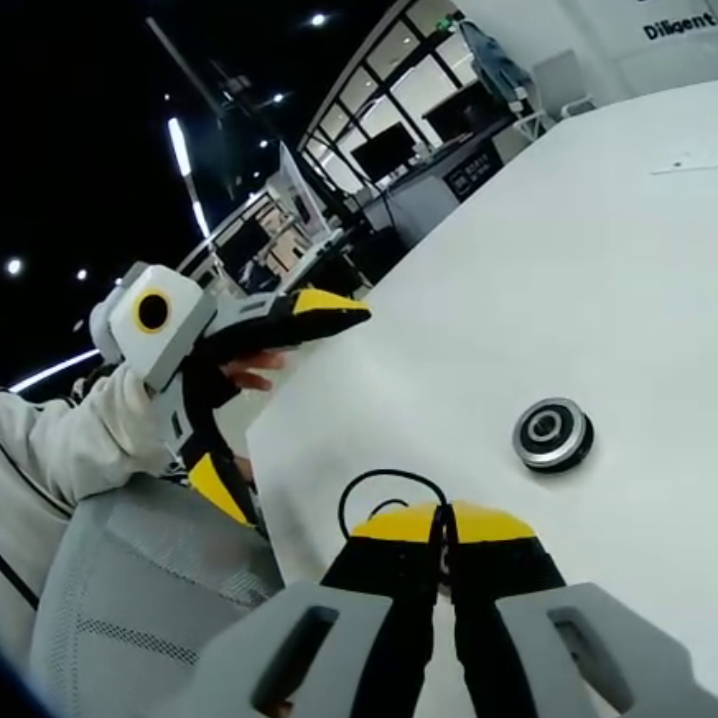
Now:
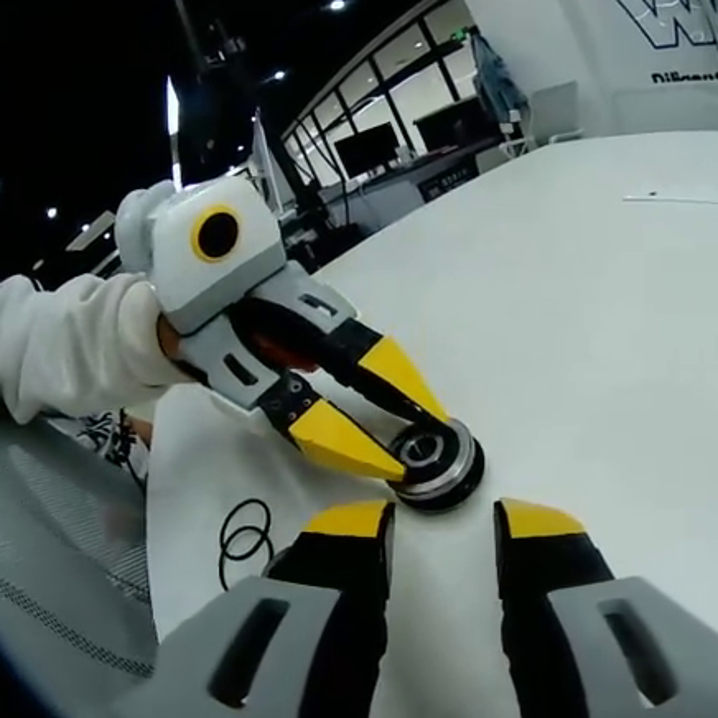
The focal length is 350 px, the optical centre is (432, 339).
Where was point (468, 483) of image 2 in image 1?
[582, 450]
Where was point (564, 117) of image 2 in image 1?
[570, 85]
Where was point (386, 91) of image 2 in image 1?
[386, 91]
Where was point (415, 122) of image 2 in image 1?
[424, 116]
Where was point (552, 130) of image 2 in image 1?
[562, 100]
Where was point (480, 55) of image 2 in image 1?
[471, 39]
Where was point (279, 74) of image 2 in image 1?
[277, 97]
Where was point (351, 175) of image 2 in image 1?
[375, 180]
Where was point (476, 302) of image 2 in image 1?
[544, 294]
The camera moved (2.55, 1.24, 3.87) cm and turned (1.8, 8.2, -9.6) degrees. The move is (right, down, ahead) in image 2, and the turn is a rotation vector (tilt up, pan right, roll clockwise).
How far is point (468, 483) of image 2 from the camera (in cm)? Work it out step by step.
Same point in image 1: (582, 450)
Lens distortion: too large to triangulate
Estimated depth ≈ 13.0 cm
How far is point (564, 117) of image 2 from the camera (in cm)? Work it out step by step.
Same point in image 1: (570, 85)
Lens distortion: too large to triangulate
Estimated depth ≈ 175.6 cm
